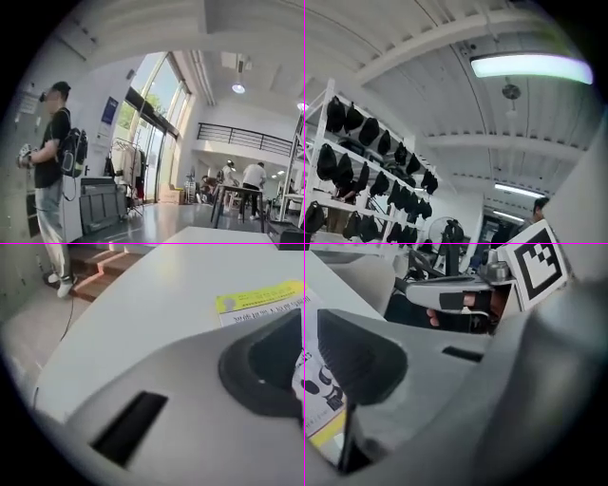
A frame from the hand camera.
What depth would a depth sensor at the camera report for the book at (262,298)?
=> ~25.2 cm
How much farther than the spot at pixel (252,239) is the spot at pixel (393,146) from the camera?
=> ~59.1 cm
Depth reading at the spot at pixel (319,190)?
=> ~98.3 cm
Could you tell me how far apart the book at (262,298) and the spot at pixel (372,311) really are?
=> ~24.4 cm
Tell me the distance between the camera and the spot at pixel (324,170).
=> ~89.0 cm
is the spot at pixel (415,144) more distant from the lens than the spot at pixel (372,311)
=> yes
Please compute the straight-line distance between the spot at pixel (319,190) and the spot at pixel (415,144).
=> ~248.4 cm
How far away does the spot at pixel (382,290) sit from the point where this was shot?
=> ~52.0 cm
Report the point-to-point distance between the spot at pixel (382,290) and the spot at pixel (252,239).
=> ~59.2 cm
